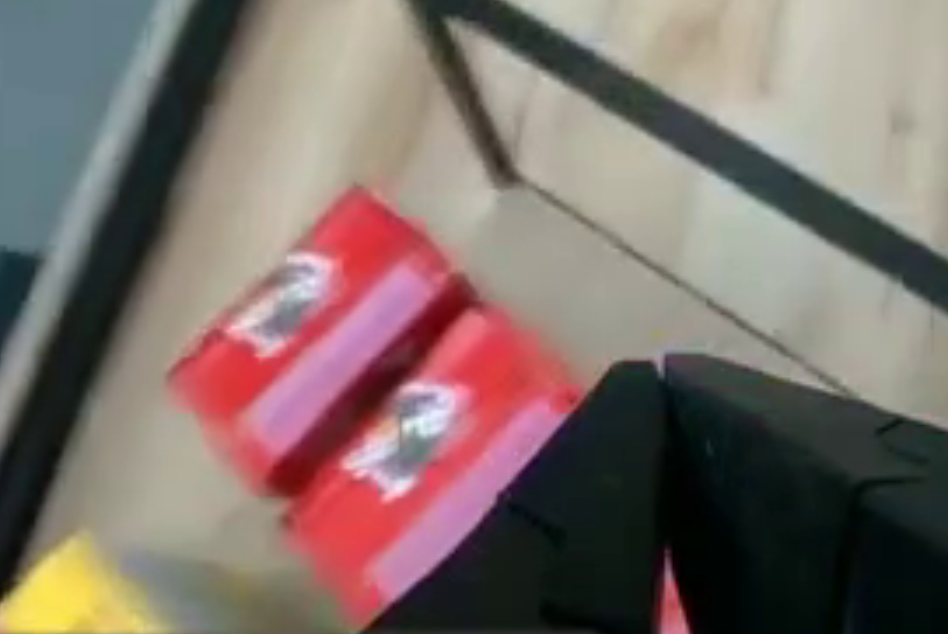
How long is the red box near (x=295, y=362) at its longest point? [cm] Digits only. 6.8
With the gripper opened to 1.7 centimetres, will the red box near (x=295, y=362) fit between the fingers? No
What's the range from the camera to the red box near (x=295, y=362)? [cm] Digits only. 26.7
